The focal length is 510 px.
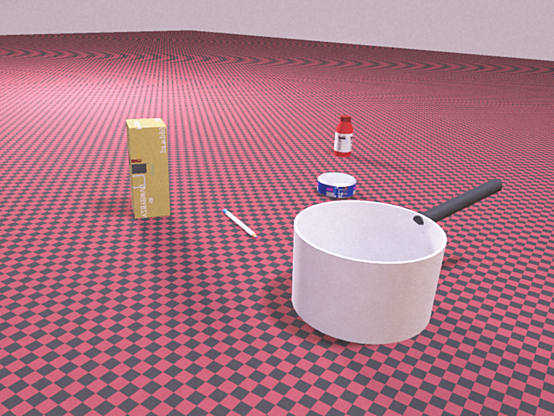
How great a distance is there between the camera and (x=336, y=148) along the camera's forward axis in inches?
55.33

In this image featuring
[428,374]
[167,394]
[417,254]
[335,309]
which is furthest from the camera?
[417,254]

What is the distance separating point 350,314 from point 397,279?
2.89 inches

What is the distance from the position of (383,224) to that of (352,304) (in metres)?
0.196

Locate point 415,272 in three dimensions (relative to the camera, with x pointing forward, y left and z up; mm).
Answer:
(602, -164, -76)

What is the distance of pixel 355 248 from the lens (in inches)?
31.34

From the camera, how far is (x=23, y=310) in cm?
66.8

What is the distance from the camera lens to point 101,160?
4.230ft

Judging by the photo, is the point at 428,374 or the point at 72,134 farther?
the point at 72,134

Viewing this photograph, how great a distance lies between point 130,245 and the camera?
2.813 feet

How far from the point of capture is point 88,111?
5.958 feet

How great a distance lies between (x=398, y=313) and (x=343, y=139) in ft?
2.724

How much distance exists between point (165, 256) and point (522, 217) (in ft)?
2.371

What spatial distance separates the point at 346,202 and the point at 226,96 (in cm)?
156.0

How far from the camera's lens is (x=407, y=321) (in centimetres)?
63.1

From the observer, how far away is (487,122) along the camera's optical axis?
1.931 metres

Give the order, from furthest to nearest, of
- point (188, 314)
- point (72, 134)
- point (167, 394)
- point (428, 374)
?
1. point (72, 134)
2. point (188, 314)
3. point (428, 374)
4. point (167, 394)

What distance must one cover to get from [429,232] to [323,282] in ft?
0.620

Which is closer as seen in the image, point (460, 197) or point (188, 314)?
point (188, 314)

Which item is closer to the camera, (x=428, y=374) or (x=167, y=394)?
(x=167, y=394)

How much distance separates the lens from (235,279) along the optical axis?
76.5cm

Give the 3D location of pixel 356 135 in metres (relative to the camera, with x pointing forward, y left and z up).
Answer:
(1.649, -0.257, 0.235)

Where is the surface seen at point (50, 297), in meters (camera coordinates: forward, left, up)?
(0.701, 0.312, -0.123)
